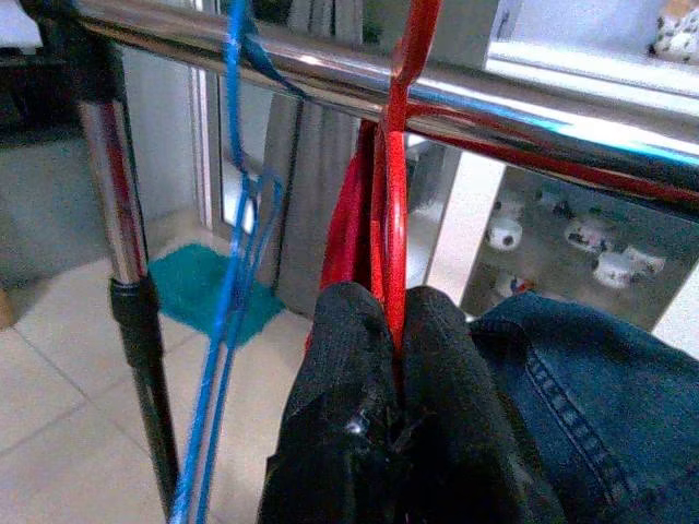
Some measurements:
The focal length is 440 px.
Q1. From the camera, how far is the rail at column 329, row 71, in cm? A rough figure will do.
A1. 15

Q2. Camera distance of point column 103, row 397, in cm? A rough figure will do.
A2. 106

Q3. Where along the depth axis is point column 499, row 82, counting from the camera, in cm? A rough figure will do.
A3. 12

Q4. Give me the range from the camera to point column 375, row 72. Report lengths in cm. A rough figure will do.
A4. 14

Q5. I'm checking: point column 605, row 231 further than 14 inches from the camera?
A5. yep

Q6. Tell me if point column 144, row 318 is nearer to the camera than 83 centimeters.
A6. yep

